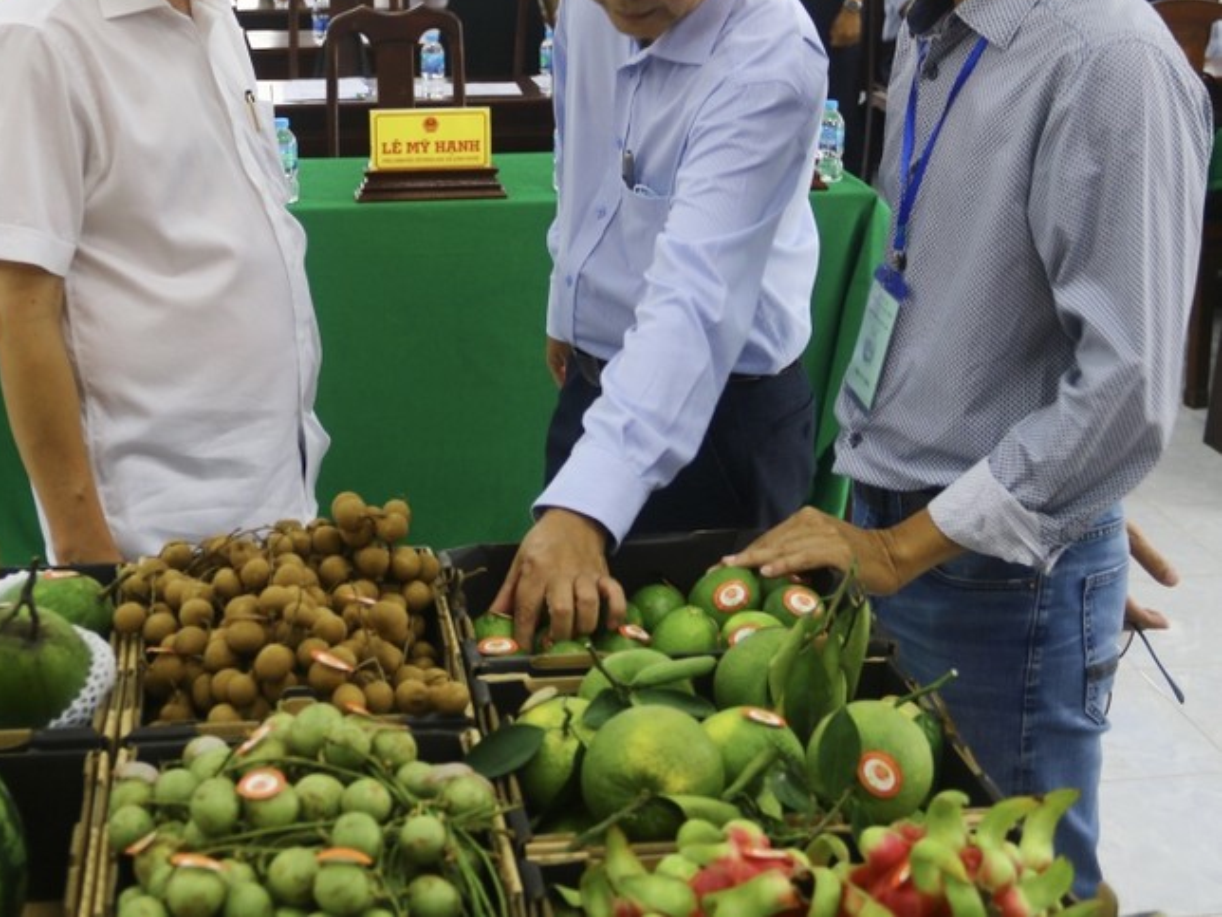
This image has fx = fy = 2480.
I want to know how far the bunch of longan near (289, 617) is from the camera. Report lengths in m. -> 1.861m
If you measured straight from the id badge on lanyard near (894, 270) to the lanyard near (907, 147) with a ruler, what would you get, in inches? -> 4.2in
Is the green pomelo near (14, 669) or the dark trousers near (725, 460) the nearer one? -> the green pomelo
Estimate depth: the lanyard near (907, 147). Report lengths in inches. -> 84.7in
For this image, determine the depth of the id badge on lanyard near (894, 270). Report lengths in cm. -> 214.4cm
